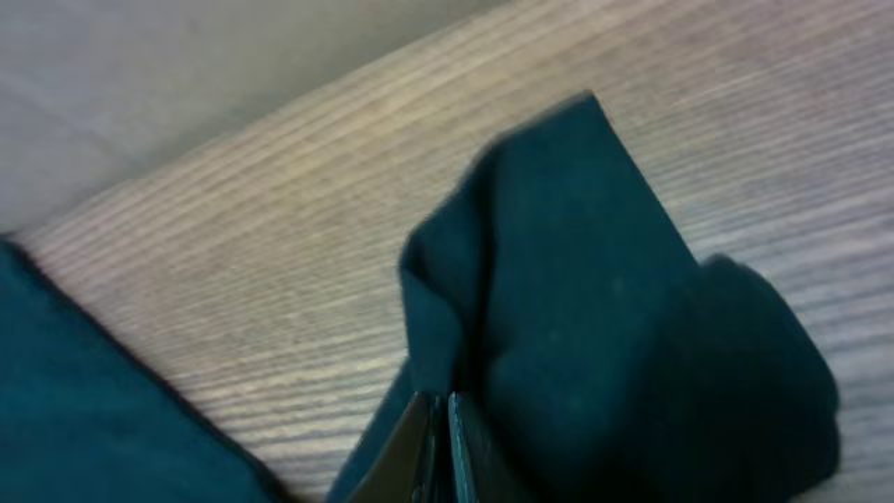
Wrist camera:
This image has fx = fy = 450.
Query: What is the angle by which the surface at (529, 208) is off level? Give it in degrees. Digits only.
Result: 4
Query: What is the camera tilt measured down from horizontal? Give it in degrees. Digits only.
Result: 57
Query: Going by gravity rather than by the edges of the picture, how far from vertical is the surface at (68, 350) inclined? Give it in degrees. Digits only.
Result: 87
